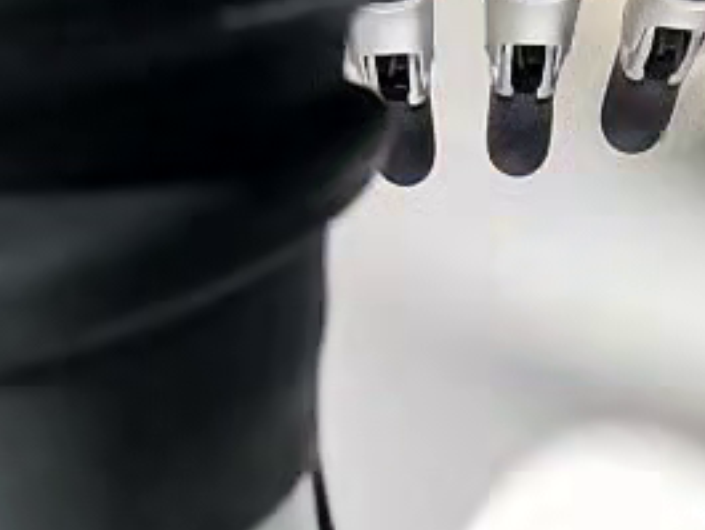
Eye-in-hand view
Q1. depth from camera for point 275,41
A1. That's 0.052 m.

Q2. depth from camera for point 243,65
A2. That's 0.052 m.

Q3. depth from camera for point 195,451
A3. That's 0.061 m.

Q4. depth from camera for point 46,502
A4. That's 0.058 m.

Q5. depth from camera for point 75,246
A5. That's 0.051 m.

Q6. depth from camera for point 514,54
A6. That's 0.133 m.

